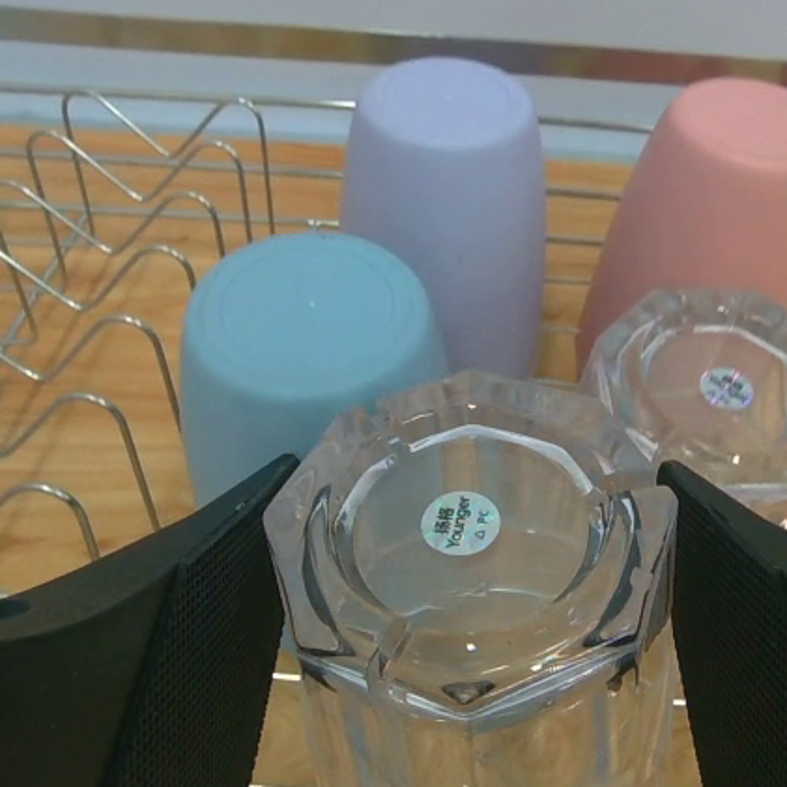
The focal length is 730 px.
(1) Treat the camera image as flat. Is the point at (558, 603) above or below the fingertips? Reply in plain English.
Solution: The point at (558, 603) appears below the fingertips in the camera image.
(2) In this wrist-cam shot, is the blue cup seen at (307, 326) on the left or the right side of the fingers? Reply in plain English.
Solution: Looks like left.
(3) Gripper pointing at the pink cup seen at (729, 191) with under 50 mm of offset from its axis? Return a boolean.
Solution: false
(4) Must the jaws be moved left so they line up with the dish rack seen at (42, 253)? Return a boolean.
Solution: true
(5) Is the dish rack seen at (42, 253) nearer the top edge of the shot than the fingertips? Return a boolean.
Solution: True.
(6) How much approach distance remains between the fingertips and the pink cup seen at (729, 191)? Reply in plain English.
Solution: Still 96 mm.
